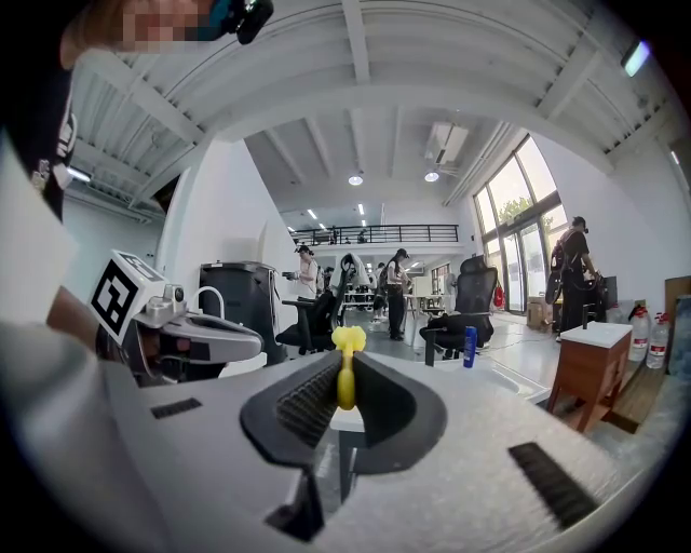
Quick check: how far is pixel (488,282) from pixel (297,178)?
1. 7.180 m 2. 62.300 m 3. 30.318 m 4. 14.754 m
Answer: 1. 7.180 m
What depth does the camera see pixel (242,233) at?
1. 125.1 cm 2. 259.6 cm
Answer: 2. 259.6 cm
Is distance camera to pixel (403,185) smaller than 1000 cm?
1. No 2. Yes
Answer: 2. Yes
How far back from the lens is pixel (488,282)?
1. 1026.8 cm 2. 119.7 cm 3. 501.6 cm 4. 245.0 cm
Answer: 2. 119.7 cm
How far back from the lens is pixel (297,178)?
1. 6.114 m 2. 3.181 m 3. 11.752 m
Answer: 1. 6.114 m
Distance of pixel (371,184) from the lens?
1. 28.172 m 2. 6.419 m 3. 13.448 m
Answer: 2. 6.419 m
